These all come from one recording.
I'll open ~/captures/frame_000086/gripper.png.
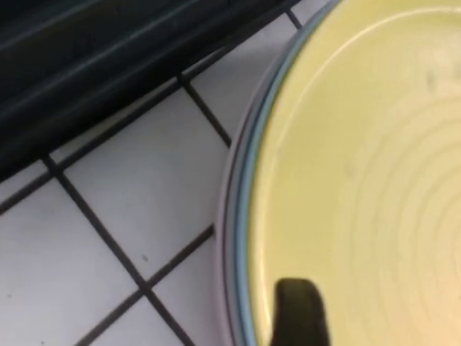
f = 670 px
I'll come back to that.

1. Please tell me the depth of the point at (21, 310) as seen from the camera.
Roughly 16.7 centimetres
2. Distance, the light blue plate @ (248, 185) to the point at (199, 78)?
Roughly 5.6 centimetres
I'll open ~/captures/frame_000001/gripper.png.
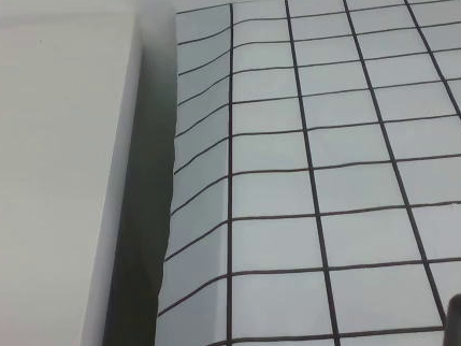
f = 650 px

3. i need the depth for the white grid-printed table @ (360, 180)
Roughly 34.0 centimetres
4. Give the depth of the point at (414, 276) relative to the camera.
Roughly 28.8 centimetres
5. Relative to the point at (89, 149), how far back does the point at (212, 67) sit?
Roughly 6.4 centimetres
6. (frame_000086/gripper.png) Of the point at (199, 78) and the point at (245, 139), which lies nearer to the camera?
The point at (245, 139)
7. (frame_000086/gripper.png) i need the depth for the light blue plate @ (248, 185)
Roughly 16.4 centimetres
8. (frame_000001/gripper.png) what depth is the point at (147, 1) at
Roughly 51.2 centimetres
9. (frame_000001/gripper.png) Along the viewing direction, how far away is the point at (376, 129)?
Roughly 37.2 centimetres
